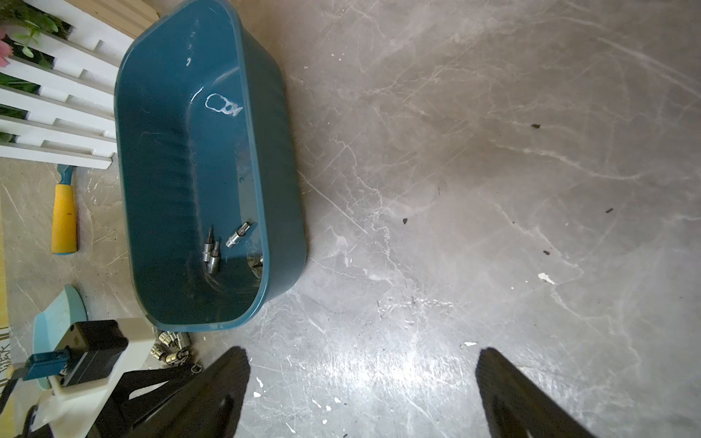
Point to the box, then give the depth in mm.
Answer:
[198, 170], 286 mm

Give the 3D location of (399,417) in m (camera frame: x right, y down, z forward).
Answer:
(0.035, 0.153, 0.205)

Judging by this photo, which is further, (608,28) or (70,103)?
(70,103)

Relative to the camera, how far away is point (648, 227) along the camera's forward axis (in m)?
0.148

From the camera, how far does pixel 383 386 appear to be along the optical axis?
0.688 feet

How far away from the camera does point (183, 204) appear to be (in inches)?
10.89

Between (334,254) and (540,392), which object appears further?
(334,254)

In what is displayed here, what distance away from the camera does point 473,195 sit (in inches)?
7.23

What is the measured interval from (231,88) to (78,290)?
16.48 inches

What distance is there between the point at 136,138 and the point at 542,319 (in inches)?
15.04

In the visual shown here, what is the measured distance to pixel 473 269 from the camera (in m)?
0.184

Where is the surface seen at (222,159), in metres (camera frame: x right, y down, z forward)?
(-0.148, -0.062, 0.273)

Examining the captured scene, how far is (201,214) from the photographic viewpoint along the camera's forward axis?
11.19 inches

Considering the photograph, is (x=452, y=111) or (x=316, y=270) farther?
(x=316, y=270)

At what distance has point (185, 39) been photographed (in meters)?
0.226

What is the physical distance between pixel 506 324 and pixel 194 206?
0.325m

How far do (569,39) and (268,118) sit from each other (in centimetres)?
21.7

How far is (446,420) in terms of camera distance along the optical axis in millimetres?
191
